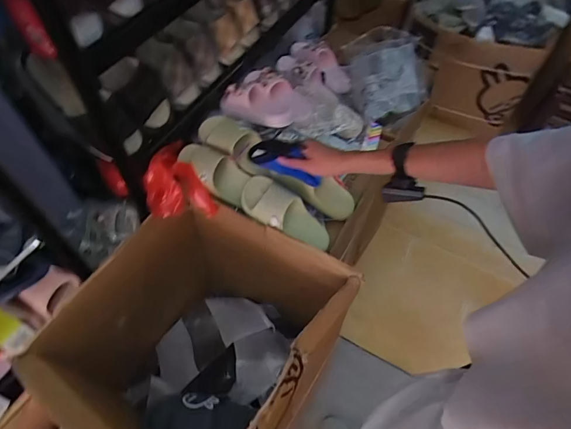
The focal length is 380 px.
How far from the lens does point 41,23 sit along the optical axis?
0.556m

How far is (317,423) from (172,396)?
710 millimetres

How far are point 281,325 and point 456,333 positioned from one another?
36.48 inches

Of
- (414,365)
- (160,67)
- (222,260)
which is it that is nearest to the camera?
(160,67)

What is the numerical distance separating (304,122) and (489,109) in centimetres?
148.7

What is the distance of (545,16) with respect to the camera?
1.764 m

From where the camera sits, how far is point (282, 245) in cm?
85.8

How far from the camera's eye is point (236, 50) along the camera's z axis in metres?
1.048

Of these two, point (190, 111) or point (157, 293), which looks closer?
point (190, 111)

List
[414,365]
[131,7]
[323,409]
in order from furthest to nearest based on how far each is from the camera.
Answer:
1. [414,365]
2. [323,409]
3. [131,7]

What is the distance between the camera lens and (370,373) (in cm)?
145.7

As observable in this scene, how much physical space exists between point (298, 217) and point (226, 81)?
458 mm

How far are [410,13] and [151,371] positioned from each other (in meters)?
1.992

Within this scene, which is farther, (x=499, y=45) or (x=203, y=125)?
(x=499, y=45)

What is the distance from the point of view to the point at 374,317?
1708mm

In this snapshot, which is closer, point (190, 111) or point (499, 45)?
point (190, 111)

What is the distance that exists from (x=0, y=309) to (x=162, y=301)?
501 mm

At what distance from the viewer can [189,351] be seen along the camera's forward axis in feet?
4.086

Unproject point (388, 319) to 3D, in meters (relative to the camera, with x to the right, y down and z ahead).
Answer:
(0.469, 0.475, 1.711)

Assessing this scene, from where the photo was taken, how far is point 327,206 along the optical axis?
1.008 meters

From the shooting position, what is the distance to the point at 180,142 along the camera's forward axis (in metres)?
0.910

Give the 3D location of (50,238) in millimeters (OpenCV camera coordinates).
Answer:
(-452, 47, 723)

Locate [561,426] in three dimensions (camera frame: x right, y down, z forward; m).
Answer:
(0.146, 0.112, 0.199)
